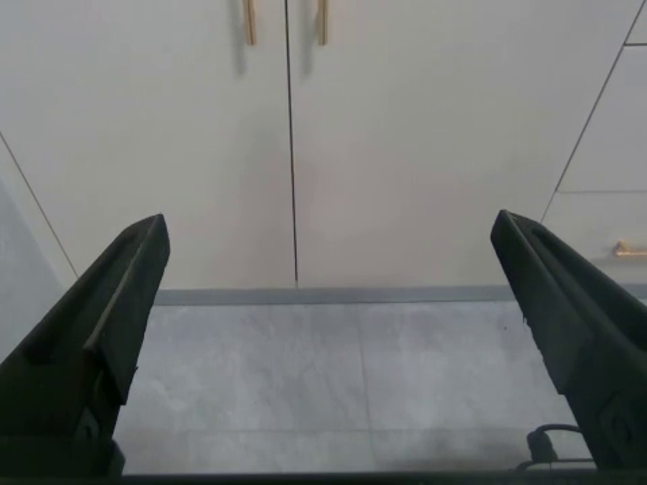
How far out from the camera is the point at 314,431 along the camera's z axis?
0.787 metres

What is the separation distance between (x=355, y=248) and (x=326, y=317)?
22.2cm

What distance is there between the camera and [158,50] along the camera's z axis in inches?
20.90

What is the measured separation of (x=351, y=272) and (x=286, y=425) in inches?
12.10

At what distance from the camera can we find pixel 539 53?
1.868 feet

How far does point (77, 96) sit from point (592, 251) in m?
0.897

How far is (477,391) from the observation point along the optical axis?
2.781 ft

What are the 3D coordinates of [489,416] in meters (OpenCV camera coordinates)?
(0.308, 0.324, 0.814)

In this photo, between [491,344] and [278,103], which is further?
[491,344]

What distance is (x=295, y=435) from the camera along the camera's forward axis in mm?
781

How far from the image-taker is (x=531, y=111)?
0.626 m

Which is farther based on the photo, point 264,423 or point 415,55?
point 264,423

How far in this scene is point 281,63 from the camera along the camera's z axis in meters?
0.558

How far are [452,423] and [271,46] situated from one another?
2.300ft

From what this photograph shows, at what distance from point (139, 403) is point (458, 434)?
59.6 centimetres

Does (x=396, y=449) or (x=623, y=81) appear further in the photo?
(x=396, y=449)

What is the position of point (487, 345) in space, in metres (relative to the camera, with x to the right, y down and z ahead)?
(0.339, 0.214, 0.916)

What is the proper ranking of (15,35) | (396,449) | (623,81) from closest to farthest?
(15,35)
(623,81)
(396,449)

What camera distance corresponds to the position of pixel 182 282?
2.721ft

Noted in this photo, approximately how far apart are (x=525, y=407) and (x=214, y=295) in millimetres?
655

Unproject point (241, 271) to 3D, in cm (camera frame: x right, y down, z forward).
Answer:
(-15.5, 5.5, 82.2)

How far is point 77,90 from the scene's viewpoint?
555mm

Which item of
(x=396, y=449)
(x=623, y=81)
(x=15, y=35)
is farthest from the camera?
(x=396, y=449)
